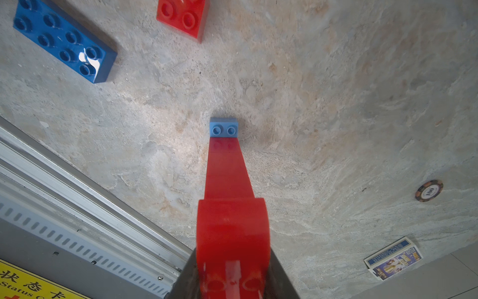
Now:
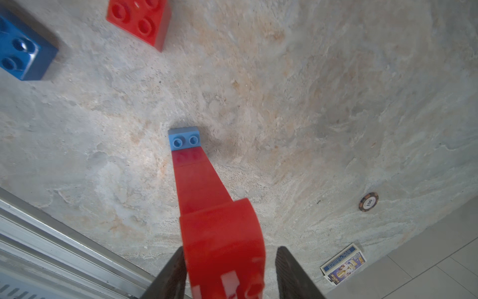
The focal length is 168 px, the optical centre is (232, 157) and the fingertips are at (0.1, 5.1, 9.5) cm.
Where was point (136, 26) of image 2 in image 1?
[182, 21]
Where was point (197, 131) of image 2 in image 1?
[235, 121]
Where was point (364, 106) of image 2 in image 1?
[429, 76]
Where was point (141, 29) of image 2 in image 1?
[186, 23]
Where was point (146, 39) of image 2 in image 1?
[189, 32]
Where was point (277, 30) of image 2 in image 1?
[319, 1]
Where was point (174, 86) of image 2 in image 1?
[212, 75]
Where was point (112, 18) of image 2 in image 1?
[162, 17]
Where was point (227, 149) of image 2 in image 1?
[263, 135]
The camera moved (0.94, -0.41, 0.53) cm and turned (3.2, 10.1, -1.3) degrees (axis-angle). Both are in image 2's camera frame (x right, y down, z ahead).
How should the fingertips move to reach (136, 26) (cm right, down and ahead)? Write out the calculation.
Same point in image 1: (182, 21)
Lens distortion: small
Corrected for the turn = (182, 21) rotated by (-3.2, -10.1, 1.3) degrees = (154, 26)
Shift in x = 154 − 136 = 18 px
Pixels from centre = 154 − 232 = -78 px
Depth = (focal length × move right − pixels from centre × move ahead) ÷ shift = (168 × 0.94 − (-78) × 0.53) ÷ 18 = (157.92 − (-41.34)) ÷ 18 = 199.26 ÷ 18 = 11.1 cm
Right of the camera ≈ -6.3 cm
Down from the camera ≈ -8.1 cm
Offset = (right, down, depth) − fingertips = (-6.3, -8.1, 11.1) − (0.1, 5.1, 9.5) = (-6.4, -13.2, 1.6) cm
Would closing now pinch that exact spot? no
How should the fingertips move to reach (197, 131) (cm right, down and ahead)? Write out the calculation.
Same point in image 1: (235, 121)
Lens distortion: small
Corrected for the turn = (235, 121) rotated by (-3.2, -10.1, 1.3) degrees = (206, 130)
Shift in x = 206 − 197 = 9 px, too small to triangulate
Estimated depth ≈ 17.9 cm
Right of the camera ≈ -3.7 cm
Down from the camera ≈ -2.6 cm
Offset = (right, down, depth) − fingertips = (-3.7, -2.6, 17.9) − (0.1, 5.1, 9.5) = (-3.8, -7.7, 8.4) cm
Would closing now pinch that exact spot? no
